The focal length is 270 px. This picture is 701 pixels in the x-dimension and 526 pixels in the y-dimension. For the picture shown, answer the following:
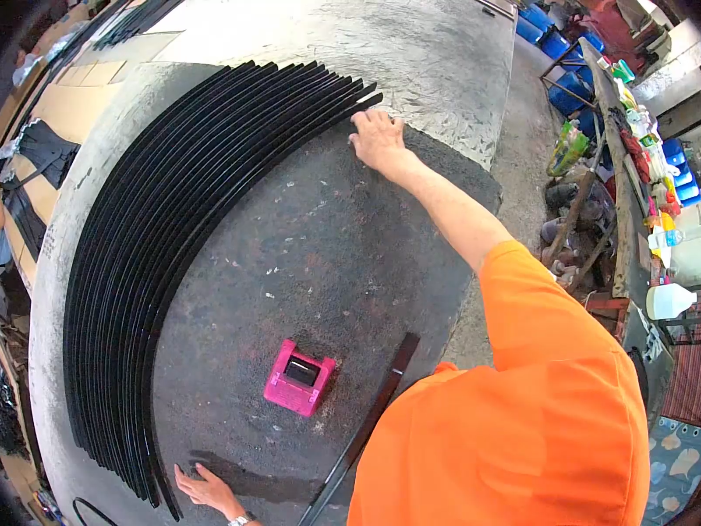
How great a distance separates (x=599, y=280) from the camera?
1.362 metres

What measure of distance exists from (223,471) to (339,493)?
0.255m

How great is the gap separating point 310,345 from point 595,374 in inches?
16.83

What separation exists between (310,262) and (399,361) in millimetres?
242

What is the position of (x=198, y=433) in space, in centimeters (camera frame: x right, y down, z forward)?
(-32.5, 35.3, 41.6)

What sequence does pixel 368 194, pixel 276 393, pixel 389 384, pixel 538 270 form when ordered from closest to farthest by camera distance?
pixel 538 270 < pixel 276 393 < pixel 389 384 < pixel 368 194

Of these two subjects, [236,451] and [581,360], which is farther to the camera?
[236,451]

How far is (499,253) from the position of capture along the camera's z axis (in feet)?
0.942

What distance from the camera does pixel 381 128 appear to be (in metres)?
0.440

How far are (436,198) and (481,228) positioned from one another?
0.082 m

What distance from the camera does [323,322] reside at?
0.469 meters

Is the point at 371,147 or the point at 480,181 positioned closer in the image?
the point at 371,147

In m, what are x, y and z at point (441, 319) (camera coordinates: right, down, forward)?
(0.171, 0.105, 0.479)

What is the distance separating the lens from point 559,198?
1.367 meters

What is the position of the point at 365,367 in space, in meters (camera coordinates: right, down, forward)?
(0.025, 0.187, 0.461)

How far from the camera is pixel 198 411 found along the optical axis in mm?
426

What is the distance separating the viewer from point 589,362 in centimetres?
12.1

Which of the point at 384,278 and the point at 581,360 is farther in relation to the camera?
the point at 384,278

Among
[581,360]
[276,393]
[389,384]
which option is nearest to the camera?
[581,360]

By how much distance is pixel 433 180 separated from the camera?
377 millimetres

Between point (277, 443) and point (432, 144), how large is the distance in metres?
0.695

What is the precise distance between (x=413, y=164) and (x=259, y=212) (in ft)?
0.947

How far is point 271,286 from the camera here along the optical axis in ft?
1.542
